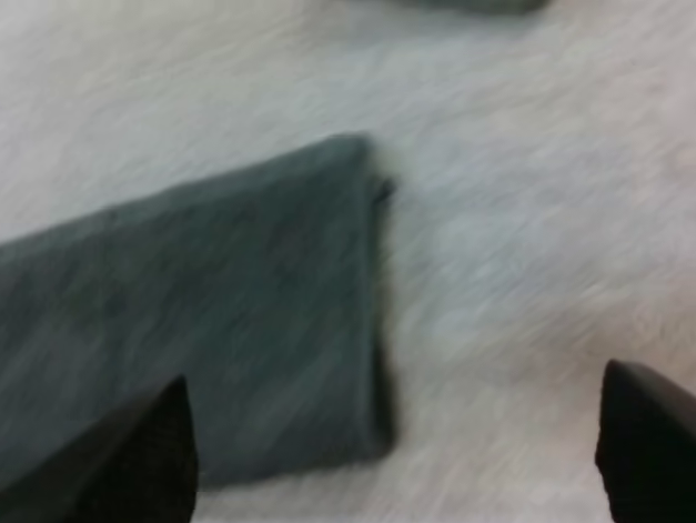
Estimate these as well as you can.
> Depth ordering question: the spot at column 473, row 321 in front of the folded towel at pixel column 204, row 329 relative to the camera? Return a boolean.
true
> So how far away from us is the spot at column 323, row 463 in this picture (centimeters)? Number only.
27.8
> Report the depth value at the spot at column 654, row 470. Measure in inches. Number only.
3.6
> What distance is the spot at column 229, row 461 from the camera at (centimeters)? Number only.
29.7
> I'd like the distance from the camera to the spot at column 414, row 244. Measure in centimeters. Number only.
28.2
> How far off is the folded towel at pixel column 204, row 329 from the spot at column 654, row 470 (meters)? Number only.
0.252
